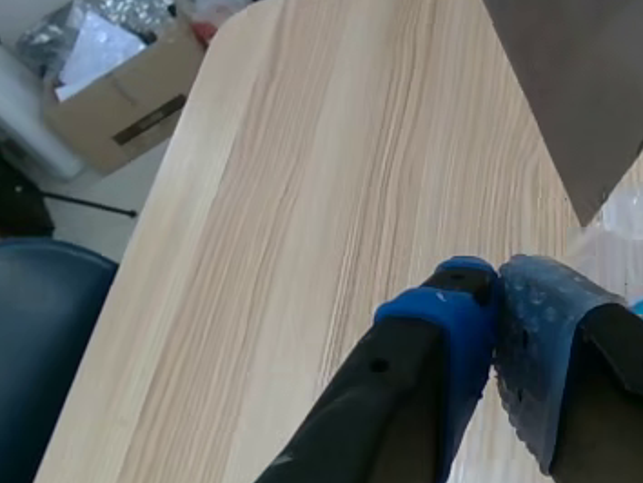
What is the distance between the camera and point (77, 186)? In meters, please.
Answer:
Its depth is about 2.257 meters.
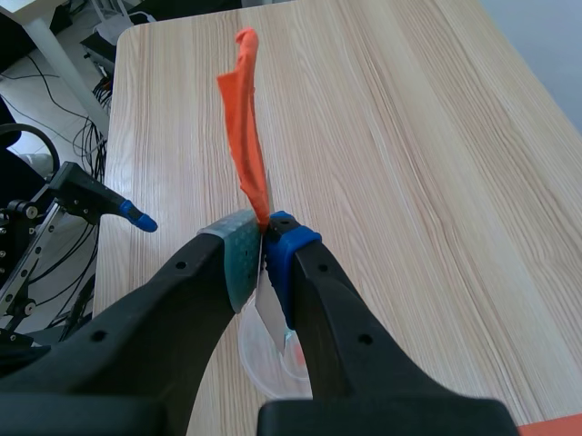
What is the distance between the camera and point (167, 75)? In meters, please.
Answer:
Its depth is about 0.538 meters.
